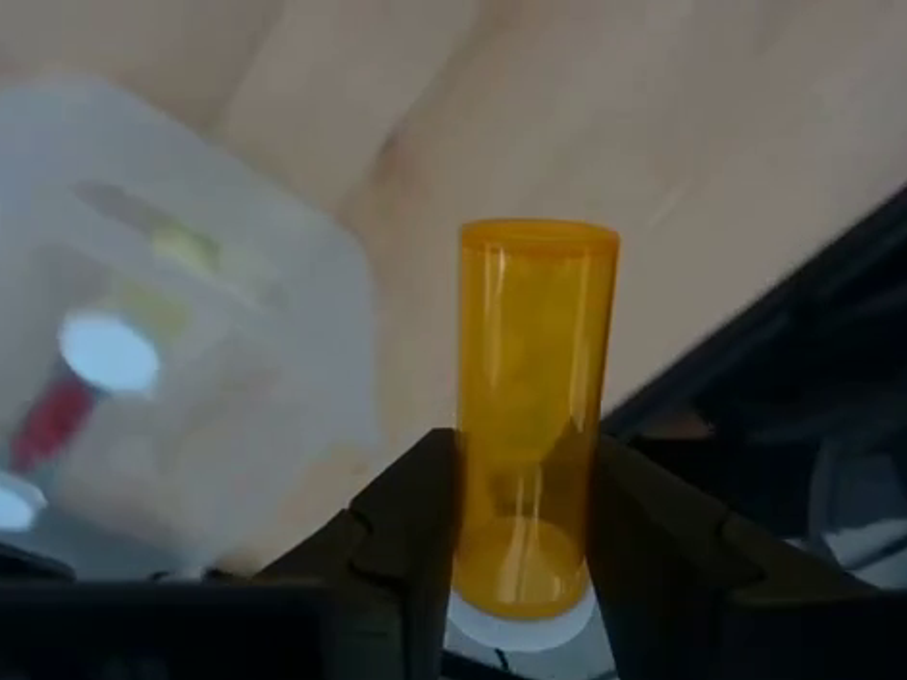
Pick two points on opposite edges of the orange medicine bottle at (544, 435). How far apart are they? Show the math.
Physical size ~ 2.1 cm
Endpoints: (457, 433), (598, 437)
Size in pixels = sqrt((598 - 457)**2 + (437 - 433)**2) = 141 px
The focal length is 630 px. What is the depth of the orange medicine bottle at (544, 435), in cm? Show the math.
Depth = focal length * physical size / size in pixels = 630 * 2.1 / 141 = 9.4 cm
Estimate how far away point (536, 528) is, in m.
0.091
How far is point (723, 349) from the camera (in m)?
0.264
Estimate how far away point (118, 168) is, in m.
0.207
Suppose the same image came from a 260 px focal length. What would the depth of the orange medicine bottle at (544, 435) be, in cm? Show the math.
Depth = focal length * physical size / size in pixels = 260 * 2.1 / 141 = 3.9 cm
